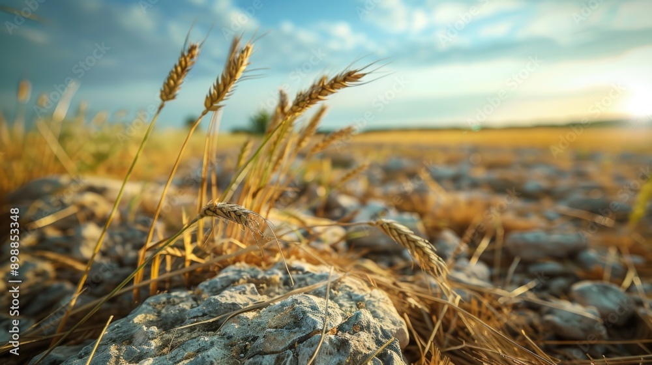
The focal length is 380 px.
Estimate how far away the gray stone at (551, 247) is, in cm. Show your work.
Edge pixels: (504, 246), (587, 241)
Physical size ≈ 20.4 cm
Apparent size = √((587 - 504)² + (246 - 241)²) = 83 px
Distance from the camera = focal length · physical size / apparent size = 380 · 20.4 / 83 = 93.4 cm
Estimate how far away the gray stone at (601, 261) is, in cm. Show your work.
Edge pixels: (577, 254), (625, 273)
Physical size ≈ 12.2 cm
Apparent size = √((625 - 577)² + (273 - 254)²) = 52 px
Distance from the camera = focal length · physical size / apparent size = 380 · 12.2 / 52 = 89.2 cm
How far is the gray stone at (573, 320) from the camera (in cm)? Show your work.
Edge pixels: (541, 316), (606, 331)
Physical size ≈ 10.6 cm
Apparent size = √((606 - 541)² + (331 - 316)²) = 67 px
Distance from the camera = focal length · physical size / apparent size = 380 · 10.6 / 67 = 60.1 cm
